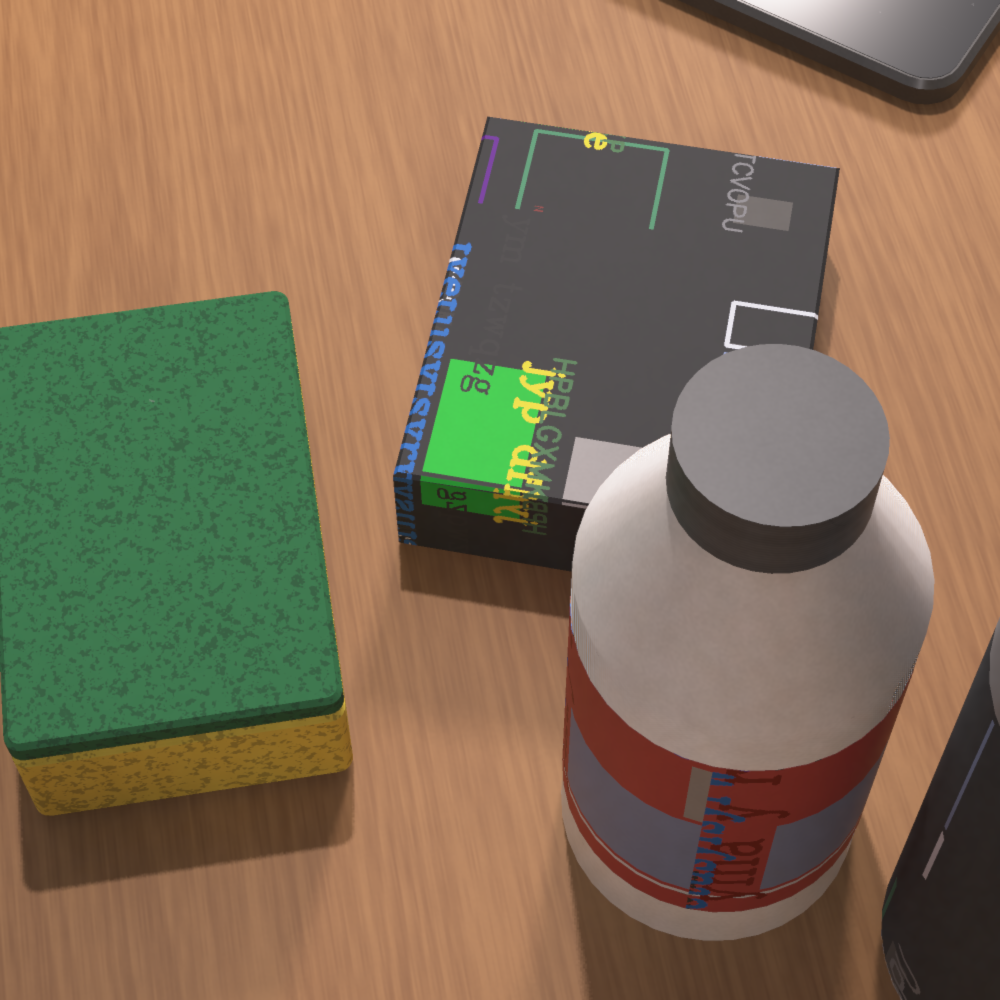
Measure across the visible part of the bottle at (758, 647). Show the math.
Physical size ≈ 5.4 cm
Edges: (571, 583), (903, 697)
Size in the image = √((903 − 571)² + (697 − 583)²) = 351 px
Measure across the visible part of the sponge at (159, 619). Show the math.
Physical size ≈ 9.7 cm
Edges: (117, 312), (184, 794)
Size in the image = √((184 − 117)² + (794 − 312)²) = 487 px
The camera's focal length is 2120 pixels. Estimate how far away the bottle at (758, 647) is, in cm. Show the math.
Distance from the camera = focal length × physical size ÷ size in the image = 2120 × 5.4 ÷ 351 = 32.6 cm
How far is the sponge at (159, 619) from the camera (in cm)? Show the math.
Distance from the camera = focal length × physical size ÷ size in the image = 2120 × 9.7 ÷ 487 = 42.2 cm
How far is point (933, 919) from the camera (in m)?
0.345
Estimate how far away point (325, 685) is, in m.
0.379
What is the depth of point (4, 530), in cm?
39.6
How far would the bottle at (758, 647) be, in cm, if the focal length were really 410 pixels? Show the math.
Distance from the camera = focal length × physical size ÷ size in the image = 410 × 5.4 ÷ 351 = 6.3 cm
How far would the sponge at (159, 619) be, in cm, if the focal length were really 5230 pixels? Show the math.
Distance from the camera = focal length × physical size ÷ size in the image = 5230 × 9.7 ÷ 487 = 104.2 cm
